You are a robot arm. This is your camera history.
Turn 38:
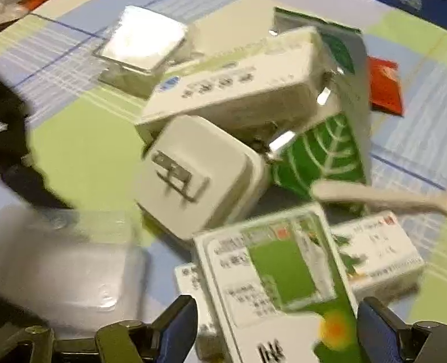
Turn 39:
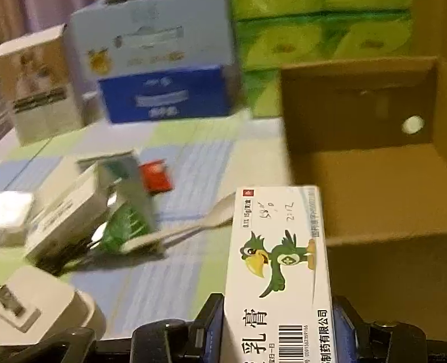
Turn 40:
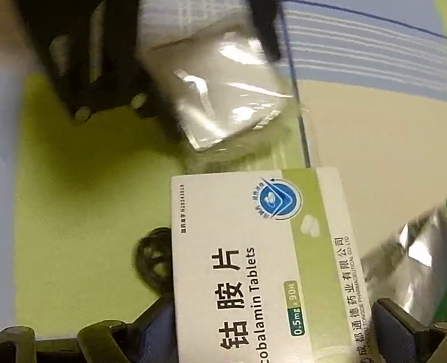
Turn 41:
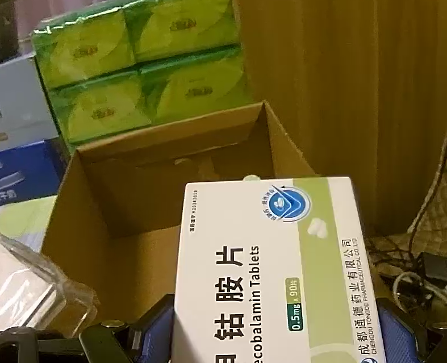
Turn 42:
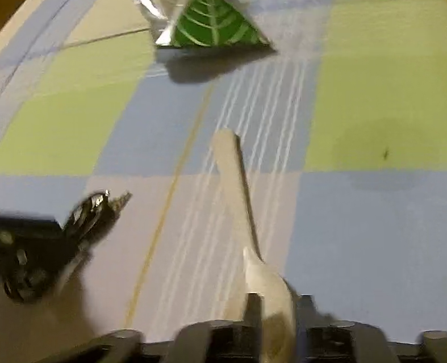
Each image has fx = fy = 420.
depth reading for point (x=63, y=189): 282 mm
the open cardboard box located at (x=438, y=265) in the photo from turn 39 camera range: 234 mm
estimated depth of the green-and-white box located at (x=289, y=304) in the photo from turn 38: 153 mm
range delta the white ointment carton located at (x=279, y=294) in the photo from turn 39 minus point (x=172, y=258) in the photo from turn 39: -310 mm
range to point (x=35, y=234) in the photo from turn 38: 233 mm
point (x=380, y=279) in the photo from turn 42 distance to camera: 169 mm
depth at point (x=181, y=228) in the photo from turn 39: 468 mm
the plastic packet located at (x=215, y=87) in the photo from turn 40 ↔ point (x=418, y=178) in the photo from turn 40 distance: 154 mm
